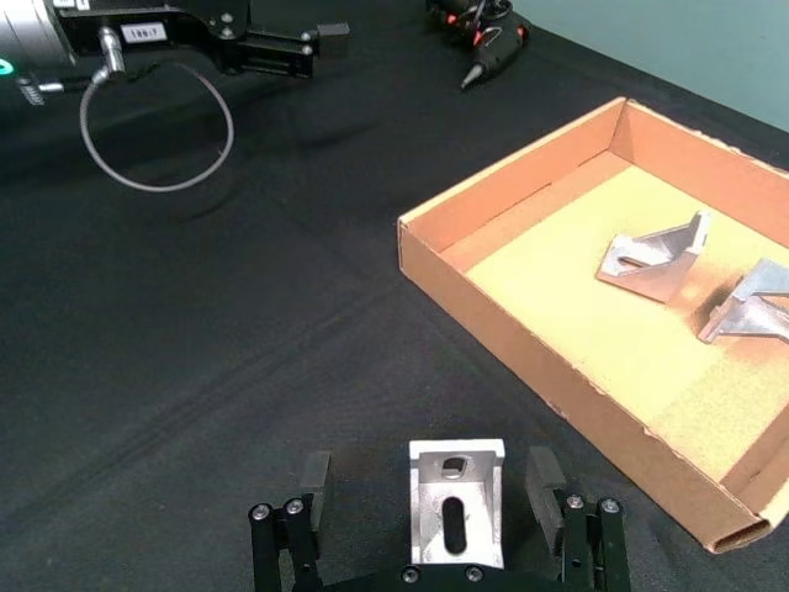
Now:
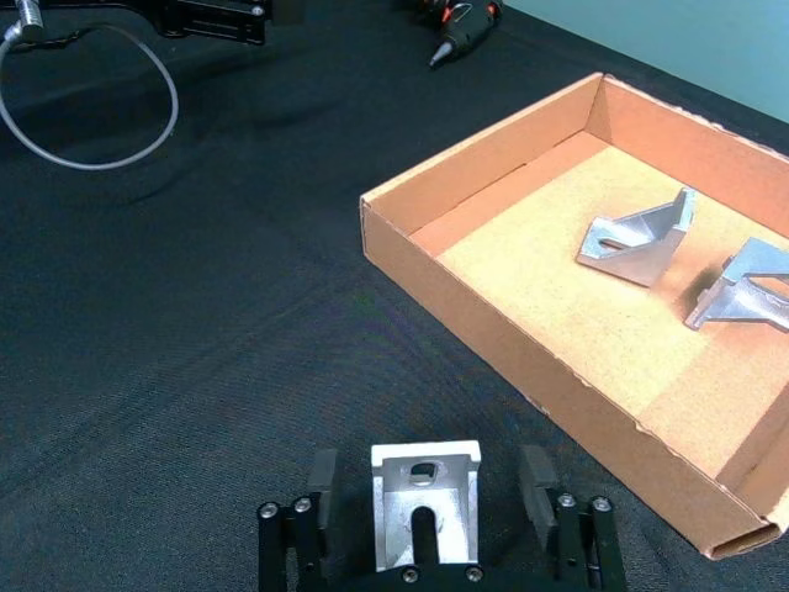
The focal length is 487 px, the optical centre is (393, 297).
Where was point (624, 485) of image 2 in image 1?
[635, 484]
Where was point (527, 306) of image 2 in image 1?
[549, 319]
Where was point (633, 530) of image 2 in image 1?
[641, 525]
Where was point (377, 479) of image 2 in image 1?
[414, 470]
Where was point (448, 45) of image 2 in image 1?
[478, 67]
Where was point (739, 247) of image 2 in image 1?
[751, 266]
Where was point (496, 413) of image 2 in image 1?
[519, 416]
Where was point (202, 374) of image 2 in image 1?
[257, 375]
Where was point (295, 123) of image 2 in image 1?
[335, 145]
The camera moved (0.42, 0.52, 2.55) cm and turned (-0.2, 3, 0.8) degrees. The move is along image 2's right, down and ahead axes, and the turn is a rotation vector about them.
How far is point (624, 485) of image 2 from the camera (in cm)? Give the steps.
Match in image 1: (635, 484)
Lens distortion: small
Corrected for the turn = (635, 484) rotated by (0.2, -3, -0.8) degrees = (606, 474)
Shift in x = 606 - 624 = -18 px
Pixels from centre = 606 - 393 = 213 px
Depth = (focal length * move right - pixels from centre * move ahead) / shift = (487 * 0.42 - 213 * 2.55) / (-18) = (204.54 - 543.15) / (-18) = -338.61 / (-18) = 18.8 cm
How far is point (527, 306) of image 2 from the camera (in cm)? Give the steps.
Match in image 1: (549, 319)
Lens distortion: small
Corrected for the turn = (549, 319) rotated by (0.2, -3, -0.8) degrees = (522, 315)
Shift in y = 315 - 306 = 9 px, too small to triangulate
Depth by eye: about 24.3 cm
